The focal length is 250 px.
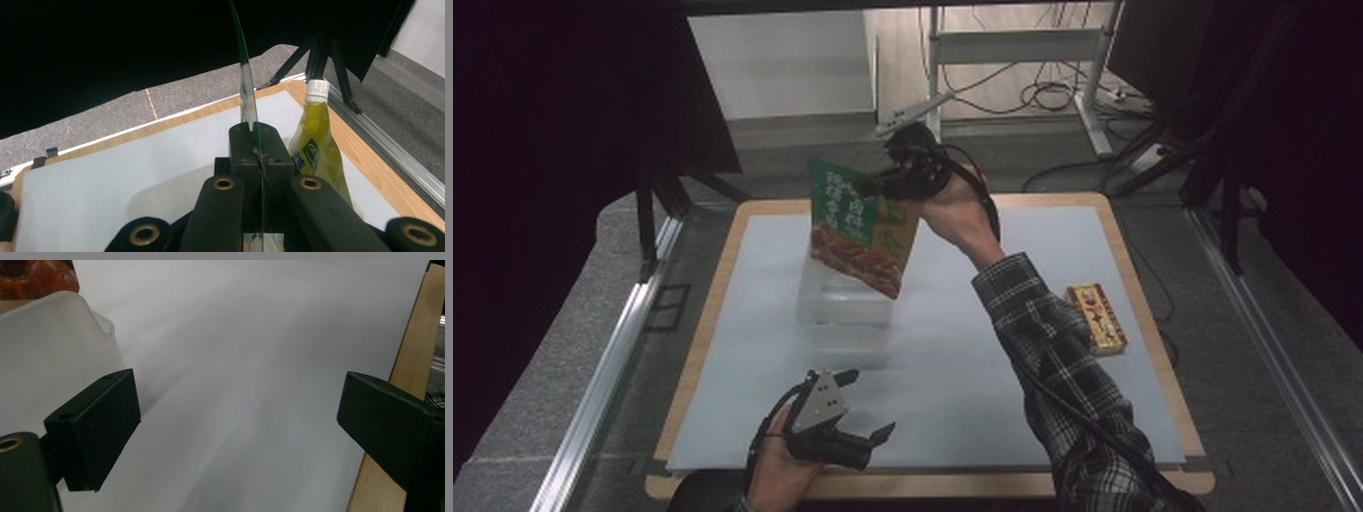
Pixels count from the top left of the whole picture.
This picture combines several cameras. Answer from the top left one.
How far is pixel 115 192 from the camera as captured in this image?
0.40m

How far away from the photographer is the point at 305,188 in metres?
0.07

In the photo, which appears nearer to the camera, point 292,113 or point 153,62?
point 292,113

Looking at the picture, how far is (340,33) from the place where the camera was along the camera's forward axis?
1.28 meters

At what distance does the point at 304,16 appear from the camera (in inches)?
54.59

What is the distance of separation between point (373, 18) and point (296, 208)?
4.119ft

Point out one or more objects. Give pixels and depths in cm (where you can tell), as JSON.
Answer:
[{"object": "container", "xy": [162, 199], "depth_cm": 31.1}, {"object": "pouch", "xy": [246, 96]}, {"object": "yellow squeeze bottle", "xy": [314, 143]}]

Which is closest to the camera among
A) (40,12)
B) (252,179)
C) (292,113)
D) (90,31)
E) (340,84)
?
(252,179)

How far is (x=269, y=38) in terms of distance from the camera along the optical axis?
142.4 cm

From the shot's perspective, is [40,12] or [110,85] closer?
[40,12]

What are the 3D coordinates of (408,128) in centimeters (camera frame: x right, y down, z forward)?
(95.2, 1.2, 125.4)

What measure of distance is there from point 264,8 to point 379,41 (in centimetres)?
55.0

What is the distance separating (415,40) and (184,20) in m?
1.33

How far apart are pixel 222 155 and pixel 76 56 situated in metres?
0.94

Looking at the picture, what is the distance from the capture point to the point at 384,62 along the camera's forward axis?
5.327ft

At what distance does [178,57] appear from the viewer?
1.29m

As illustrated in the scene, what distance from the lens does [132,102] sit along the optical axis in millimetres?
1491

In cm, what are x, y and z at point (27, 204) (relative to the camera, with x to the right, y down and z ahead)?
(-29.9, 12.1, 39.0)
